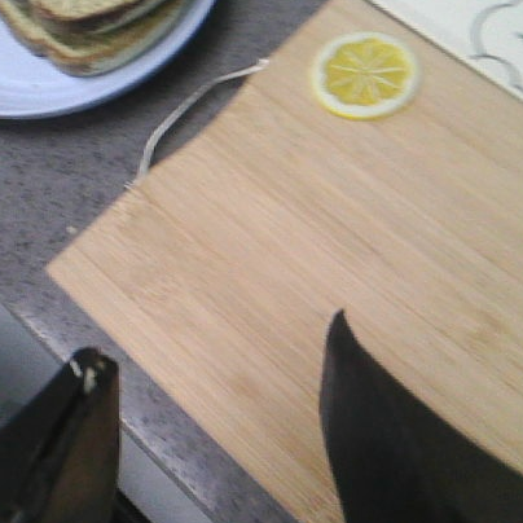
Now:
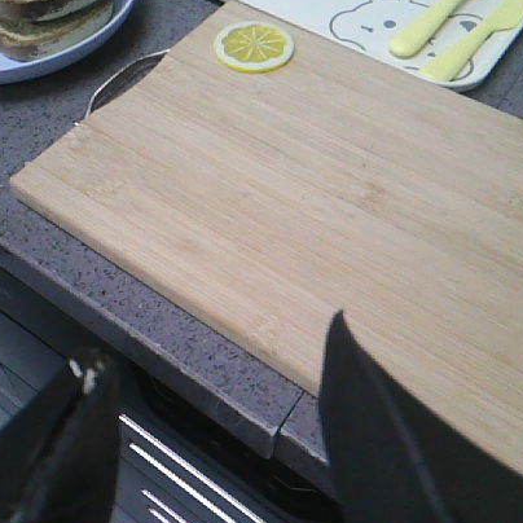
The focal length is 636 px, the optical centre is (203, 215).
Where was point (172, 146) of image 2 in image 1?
[239, 232]
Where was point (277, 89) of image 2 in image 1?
[382, 150]
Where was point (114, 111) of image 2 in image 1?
[175, 173]
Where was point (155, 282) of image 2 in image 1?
[205, 428]
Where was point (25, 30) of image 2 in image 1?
[76, 41]
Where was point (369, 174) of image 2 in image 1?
[488, 301]
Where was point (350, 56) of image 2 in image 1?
[489, 98]
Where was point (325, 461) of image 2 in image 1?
on the gripper
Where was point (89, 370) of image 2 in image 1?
on the gripper
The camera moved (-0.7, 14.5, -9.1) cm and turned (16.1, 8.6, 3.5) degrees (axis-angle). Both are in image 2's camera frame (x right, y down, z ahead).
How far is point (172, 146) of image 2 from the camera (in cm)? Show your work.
Same point in image 1: (239, 232)
Lens distortion: small
Without the rotation = (239, 232) rotated by (-16.1, -8.6, -3.5) degrees = (149, 418)
Disparity in y = 418 − 146 = 272 px
Pixels from centre = 418 − 215 = 203 px
Depth = (focal length × move down − pixels from centre × move ahead) ÷ disparity = (636 × 14.5 − 203 × (-9.1)) ÷ 272 = (9222 − (-1847.3)) ÷ 272 = 11069.3 ÷ 272 = 40.7 cm
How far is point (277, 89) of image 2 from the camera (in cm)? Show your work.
Same point in image 1: (382, 150)
Lens distortion: small
Without the rotation = (382, 150) rotated by (-16.1, -8.6, -3.5) degrees = (284, 322)
Disparity in y = 322 − 89 = 233 px
Pixels from centre = 322 − 215 = 107 px
Depth = (focal length × move down − pixels from centre × move ahead) ÷ disparity = (636 × 14.5 − 107 × (-9.1)) ÷ 233 = (9222 − (-973.7)) ÷ 233 = 10195.7 ÷ 233 = 43.8 cm
